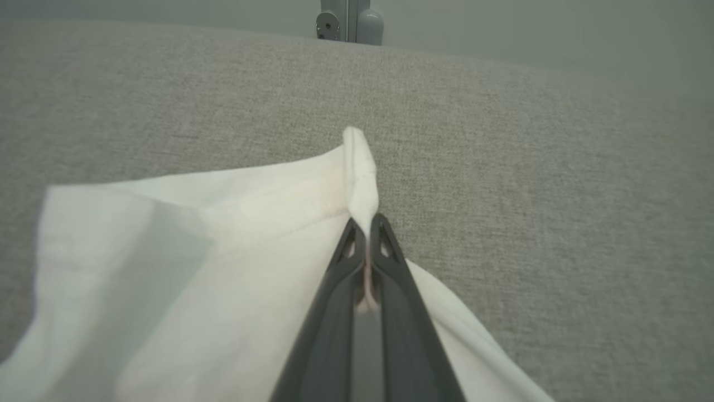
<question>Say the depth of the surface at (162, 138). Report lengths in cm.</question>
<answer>I'd estimate 10.0 cm.</answer>
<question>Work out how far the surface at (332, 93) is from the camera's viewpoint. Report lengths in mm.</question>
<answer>118 mm from the camera.</answer>
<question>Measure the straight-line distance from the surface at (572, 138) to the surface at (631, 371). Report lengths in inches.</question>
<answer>They're about 3.3 in apart.</answer>
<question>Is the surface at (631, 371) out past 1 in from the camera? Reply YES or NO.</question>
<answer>YES</answer>
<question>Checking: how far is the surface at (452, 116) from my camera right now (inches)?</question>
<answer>About 4.5 in from the camera.</answer>
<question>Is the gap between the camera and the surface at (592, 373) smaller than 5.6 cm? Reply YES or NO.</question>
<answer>NO</answer>
